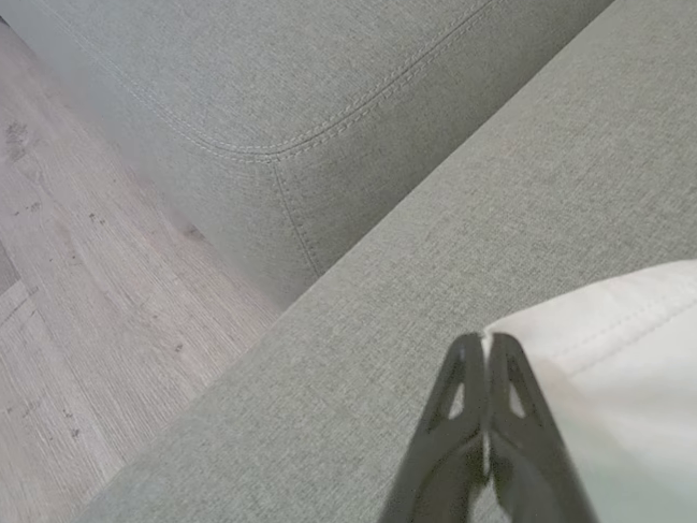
- In this image, which is closer: point (127, 301) or point (397, 397)?
- Pretty sure it's point (397, 397).
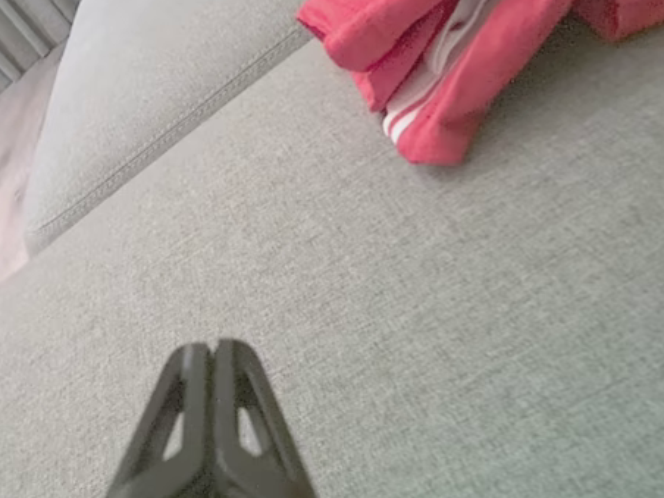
- In this image, which is closer: point (509, 118) or point (569, 469)?
- Pretty sure it's point (569, 469).
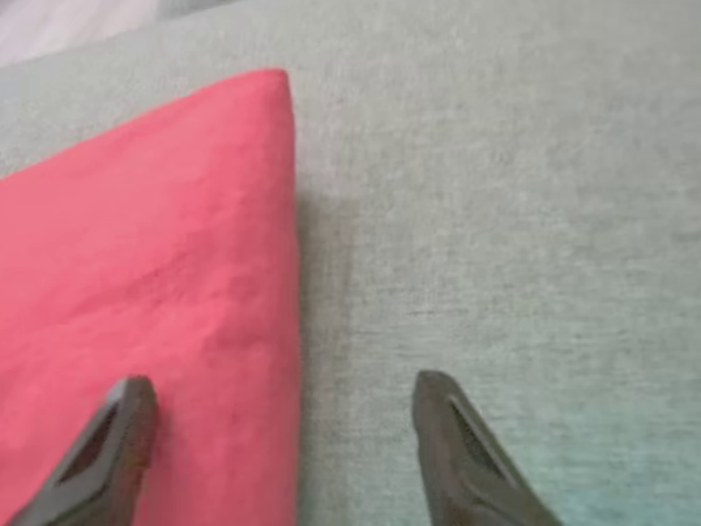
- In this image, which is closer: point (496, 169) or point (400, 337)?
- Pretty sure it's point (400, 337).
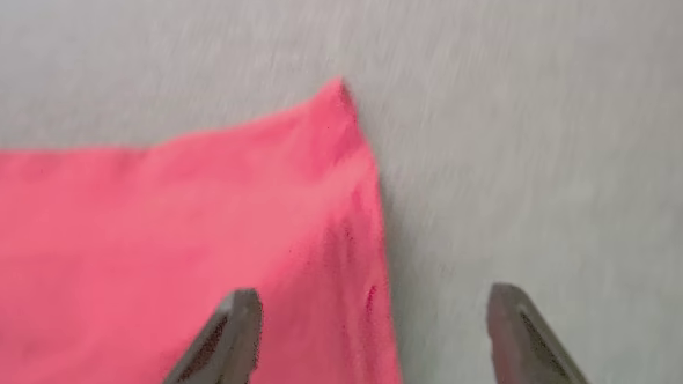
- In this image, which is closer: point (404, 93) or point (336, 252)?
- Pretty sure it's point (336, 252).
